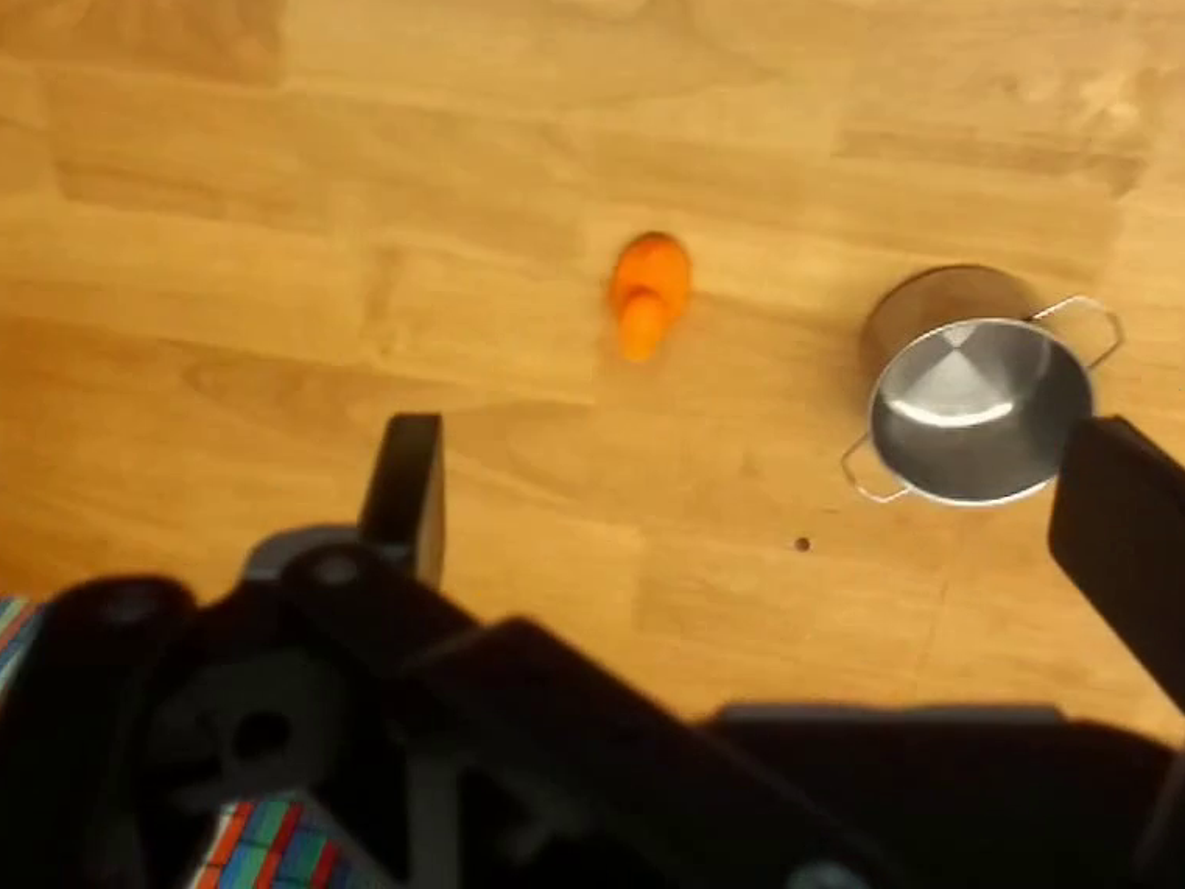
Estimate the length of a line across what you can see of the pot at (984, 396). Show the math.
True size ≈ 11.0 cm
Edges: (964, 505), (1004, 272)
Size in pixels = √((1004 - 964)² + (505 - 272)²) = 236 px
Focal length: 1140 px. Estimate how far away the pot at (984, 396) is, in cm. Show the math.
Distance from the camera = focal length × true size / size in pixels = 1140 × 11.0 / 236 = 53.1 cm
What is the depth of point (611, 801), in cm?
7.8
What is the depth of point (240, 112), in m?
0.575
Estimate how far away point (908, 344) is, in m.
0.502
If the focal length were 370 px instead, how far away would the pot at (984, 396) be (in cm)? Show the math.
Distance from the camera = focal length × true size / size in pixels = 370 × 11.0 / 236 = 17.2 cm
